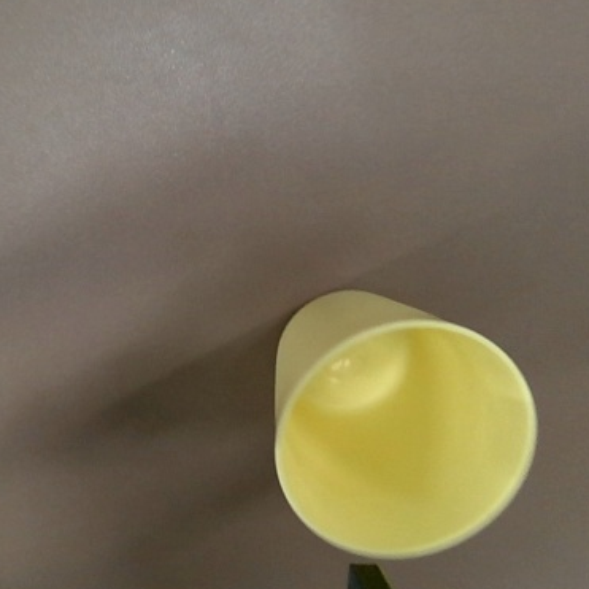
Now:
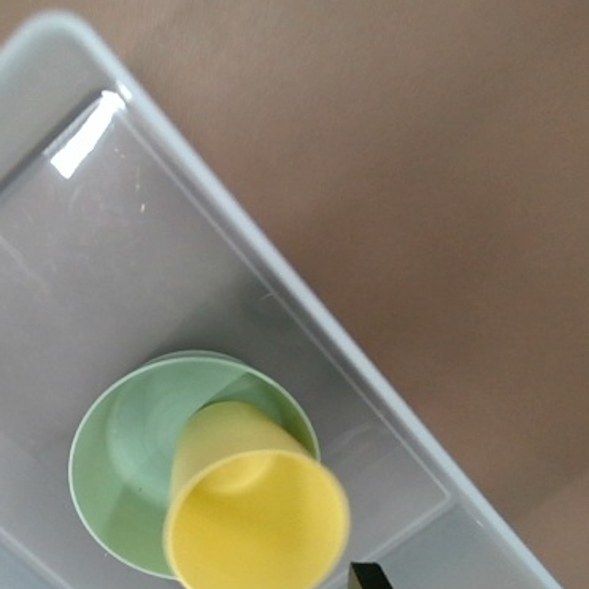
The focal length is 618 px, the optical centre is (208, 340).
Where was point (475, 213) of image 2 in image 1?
[159, 584]
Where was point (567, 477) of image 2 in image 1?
out of view
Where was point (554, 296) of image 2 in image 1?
out of view
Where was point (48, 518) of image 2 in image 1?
out of view
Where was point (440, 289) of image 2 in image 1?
out of view
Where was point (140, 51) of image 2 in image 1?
out of view
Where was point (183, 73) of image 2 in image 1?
out of view
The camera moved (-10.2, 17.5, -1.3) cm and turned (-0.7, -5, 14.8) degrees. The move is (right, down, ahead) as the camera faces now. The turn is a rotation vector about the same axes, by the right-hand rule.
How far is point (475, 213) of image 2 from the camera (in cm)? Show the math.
Match in image 1: (159, 584)
Lens distortion: small
Corrected for the turn = (159, 584) rotated by (0.7, 5, -14.8) degrees = (275, 573)
Disparity in y = 573 - 213 = 360 px
Pixels from centre = 573 - 340 = 233 px
Depth = (focal length * move down - pixels from centre * move ahead) / disparity = (618 * 17.5 - 233 * (-1.3)) / 360 = (10815 - (-302.9)) / 360 = 11117.9 / 360 = 30.9 cm
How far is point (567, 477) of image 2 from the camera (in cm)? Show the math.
Match in image 1: out of view, so can't triangulate
Estimated depth: about 35.4 cm
